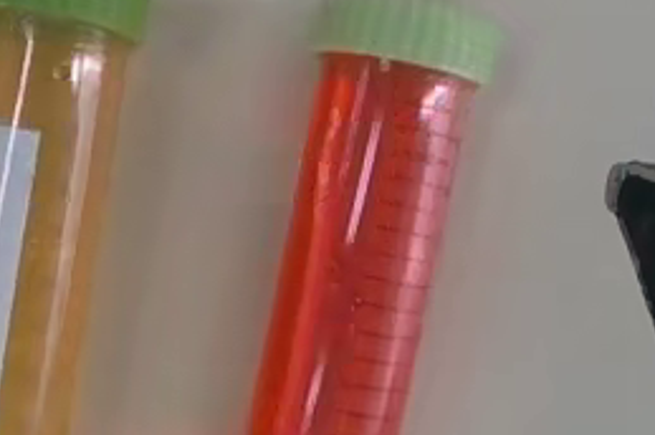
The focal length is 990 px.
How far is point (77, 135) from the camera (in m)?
0.177
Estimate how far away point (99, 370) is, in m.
0.195
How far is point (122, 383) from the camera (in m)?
0.195
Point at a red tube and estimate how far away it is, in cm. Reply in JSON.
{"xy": [355, 297], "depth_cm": 18.1}
